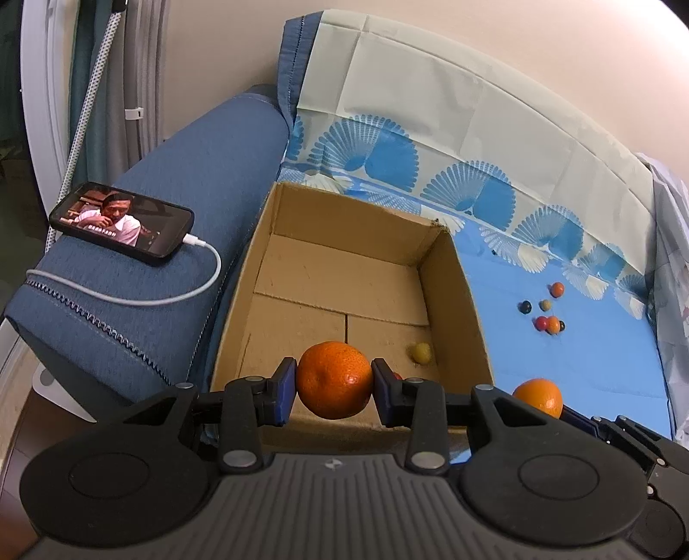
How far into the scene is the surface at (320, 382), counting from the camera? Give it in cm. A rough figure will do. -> About 13cm
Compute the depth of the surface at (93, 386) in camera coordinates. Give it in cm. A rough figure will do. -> About 21cm
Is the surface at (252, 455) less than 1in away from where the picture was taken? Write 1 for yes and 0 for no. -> 0
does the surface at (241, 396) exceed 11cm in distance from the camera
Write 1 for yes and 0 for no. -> 0
